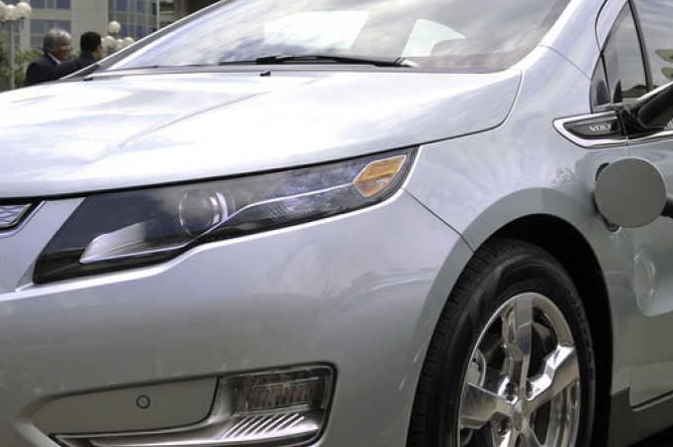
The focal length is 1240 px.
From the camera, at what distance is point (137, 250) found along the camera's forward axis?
2238 mm

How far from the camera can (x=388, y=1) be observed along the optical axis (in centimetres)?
353

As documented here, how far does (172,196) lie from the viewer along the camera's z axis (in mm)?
2287

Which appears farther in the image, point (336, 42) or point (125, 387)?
point (336, 42)

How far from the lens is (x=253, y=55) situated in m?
3.45

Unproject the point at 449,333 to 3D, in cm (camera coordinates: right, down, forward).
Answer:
(22, 22, 246)

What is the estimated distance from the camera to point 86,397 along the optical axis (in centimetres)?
220

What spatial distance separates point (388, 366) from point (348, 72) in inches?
36.6

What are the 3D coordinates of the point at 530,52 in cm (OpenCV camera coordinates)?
(47, -42, 301)

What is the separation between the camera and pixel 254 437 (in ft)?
7.43

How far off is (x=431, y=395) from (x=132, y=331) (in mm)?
618

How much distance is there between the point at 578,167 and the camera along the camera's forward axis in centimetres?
290

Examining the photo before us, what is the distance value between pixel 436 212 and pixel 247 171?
40 cm

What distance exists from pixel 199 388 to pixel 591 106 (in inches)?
52.5

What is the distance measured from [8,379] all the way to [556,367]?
126 centimetres

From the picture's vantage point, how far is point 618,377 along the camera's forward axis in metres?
3.03

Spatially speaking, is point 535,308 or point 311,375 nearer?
point 311,375

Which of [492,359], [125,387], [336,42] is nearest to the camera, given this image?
[125,387]

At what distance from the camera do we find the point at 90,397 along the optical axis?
220 centimetres

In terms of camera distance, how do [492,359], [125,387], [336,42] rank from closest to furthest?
[125,387], [492,359], [336,42]

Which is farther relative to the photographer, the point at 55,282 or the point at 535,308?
the point at 535,308

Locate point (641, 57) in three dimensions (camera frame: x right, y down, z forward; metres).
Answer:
(0.82, -0.45, 3.36)

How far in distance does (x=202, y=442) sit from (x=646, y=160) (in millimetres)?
1352
